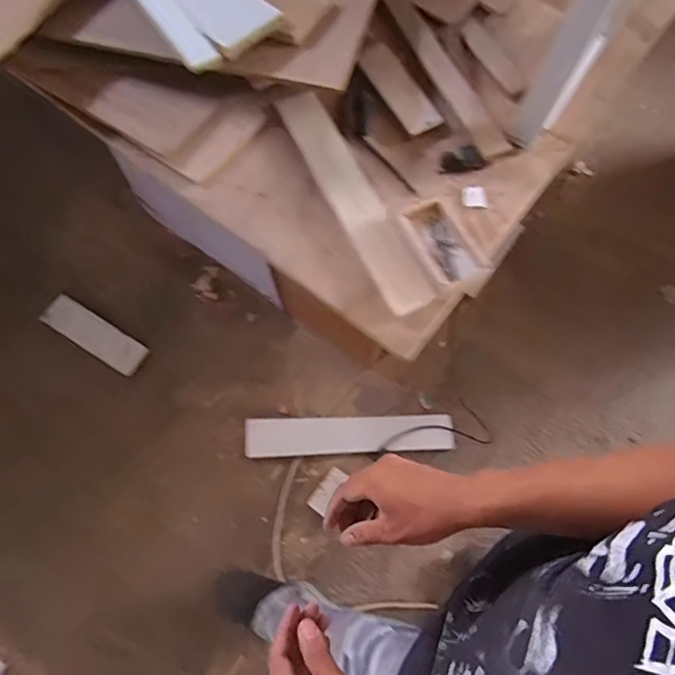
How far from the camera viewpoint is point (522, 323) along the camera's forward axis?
4.771 feet

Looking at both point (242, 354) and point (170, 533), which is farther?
point (242, 354)

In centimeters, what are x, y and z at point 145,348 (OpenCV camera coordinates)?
(-54.9, 3.2, 144.5)

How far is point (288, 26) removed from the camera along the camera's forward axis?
0.78m

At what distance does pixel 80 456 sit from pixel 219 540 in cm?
46.1

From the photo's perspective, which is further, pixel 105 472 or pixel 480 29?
pixel 105 472

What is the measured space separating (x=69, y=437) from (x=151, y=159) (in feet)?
3.06

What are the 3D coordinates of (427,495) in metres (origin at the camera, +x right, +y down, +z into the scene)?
(0.083, 0.145, 0.463)

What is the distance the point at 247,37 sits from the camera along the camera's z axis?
0.77 meters

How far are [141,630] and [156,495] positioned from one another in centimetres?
30.3

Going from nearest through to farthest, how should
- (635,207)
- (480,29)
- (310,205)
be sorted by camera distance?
(310,205) < (480,29) < (635,207)

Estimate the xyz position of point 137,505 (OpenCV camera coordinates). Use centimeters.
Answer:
(-50.9, 42.8, 128.5)

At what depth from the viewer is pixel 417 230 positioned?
74.6 cm

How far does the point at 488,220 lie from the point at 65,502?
1.25 meters

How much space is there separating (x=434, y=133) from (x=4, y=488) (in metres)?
1.38

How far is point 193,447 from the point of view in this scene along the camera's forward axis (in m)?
1.34

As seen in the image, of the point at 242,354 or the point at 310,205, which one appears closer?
the point at 310,205

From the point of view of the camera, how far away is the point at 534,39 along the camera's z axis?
0.88 m

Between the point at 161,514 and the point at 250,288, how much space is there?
0.66 meters

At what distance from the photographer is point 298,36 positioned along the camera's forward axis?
781 millimetres

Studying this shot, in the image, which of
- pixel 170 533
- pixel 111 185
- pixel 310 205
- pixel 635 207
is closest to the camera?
pixel 310 205

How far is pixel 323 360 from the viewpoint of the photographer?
4.864 ft

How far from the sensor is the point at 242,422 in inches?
54.53
